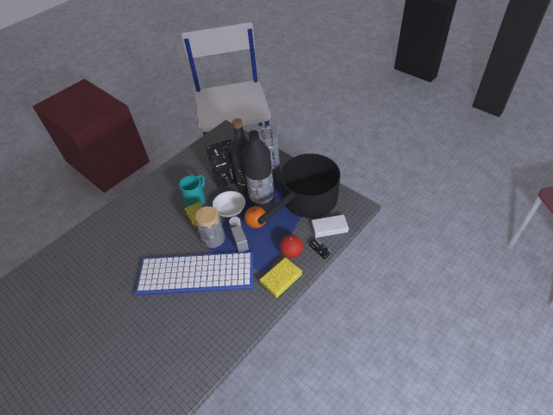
The pot at <308, 182> or the bottle at <258, 172>, farther from camera? Format: JSON

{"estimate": "pot"}

Give me the range from the camera to the mug at <194, 194>. (in meters) Format: JSON

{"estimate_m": 1.45}

What margin of depth does the spot at <38, 246> have over the spot at <6, 320> in meters? Format: JSON

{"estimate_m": 1.34}

